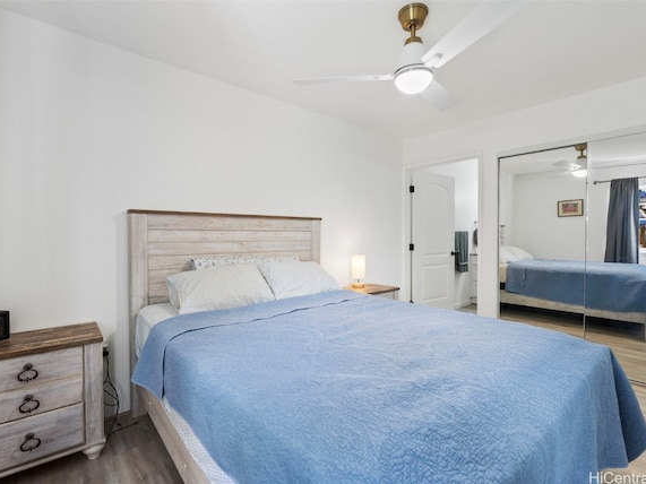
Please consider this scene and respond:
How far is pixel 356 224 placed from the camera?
3.75 metres

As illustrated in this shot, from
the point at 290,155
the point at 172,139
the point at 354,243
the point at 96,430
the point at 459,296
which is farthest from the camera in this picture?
the point at 459,296

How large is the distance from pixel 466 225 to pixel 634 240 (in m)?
2.74

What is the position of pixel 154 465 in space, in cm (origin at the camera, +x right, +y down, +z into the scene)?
(-91, 121, 172)

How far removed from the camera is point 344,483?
2.27ft

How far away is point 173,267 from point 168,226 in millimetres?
302

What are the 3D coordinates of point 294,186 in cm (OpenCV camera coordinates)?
(-28, -55, 317)

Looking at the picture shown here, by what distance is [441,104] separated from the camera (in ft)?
7.02

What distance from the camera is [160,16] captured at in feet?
6.10

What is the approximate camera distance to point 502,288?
3.47 meters

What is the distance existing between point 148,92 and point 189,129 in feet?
1.15

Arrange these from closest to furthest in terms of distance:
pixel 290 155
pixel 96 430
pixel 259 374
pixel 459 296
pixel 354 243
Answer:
pixel 259 374
pixel 96 430
pixel 290 155
pixel 354 243
pixel 459 296

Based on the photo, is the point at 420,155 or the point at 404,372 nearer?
the point at 404,372

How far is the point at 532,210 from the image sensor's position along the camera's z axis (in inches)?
132

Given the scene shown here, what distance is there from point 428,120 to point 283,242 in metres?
2.10

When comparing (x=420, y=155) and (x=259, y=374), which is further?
(x=420, y=155)

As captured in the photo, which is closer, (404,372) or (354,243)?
(404,372)

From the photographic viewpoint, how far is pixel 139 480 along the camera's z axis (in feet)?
5.29

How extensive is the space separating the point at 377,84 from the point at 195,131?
5.02ft

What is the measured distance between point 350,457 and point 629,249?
332 cm

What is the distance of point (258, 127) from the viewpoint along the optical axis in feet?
9.46

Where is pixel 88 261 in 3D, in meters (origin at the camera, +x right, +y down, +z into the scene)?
(-1.52, 0.13, 2.07)

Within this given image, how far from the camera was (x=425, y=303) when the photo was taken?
437 centimetres
